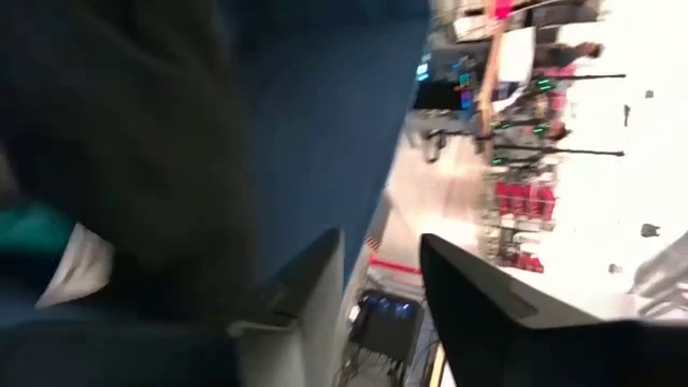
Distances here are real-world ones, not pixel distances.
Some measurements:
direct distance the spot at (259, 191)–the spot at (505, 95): 319.1 cm
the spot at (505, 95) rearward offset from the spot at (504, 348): 296.2 cm
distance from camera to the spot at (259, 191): 34.1 cm
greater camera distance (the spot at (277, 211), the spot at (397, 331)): the spot at (397, 331)
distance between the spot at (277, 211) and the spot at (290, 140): 7.9 cm
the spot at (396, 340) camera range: 266.2 cm
